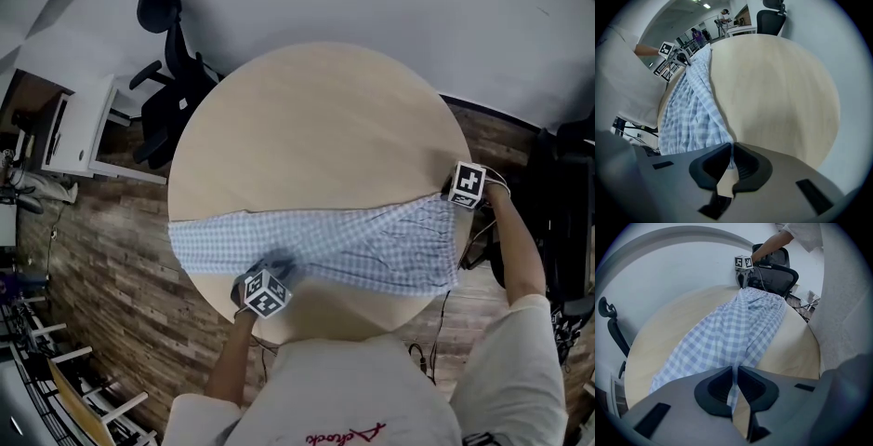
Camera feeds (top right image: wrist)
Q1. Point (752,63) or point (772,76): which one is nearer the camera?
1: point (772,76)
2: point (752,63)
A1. 1: point (772,76)

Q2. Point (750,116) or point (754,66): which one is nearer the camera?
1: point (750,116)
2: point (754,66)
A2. 1: point (750,116)

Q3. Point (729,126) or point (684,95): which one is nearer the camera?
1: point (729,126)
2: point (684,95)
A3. 1: point (729,126)

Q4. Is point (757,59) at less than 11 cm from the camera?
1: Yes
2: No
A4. 2: No

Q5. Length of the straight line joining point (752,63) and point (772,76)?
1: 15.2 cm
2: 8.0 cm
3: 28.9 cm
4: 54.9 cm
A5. 2: 8.0 cm

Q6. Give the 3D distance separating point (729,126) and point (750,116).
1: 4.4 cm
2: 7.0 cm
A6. 1: 4.4 cm

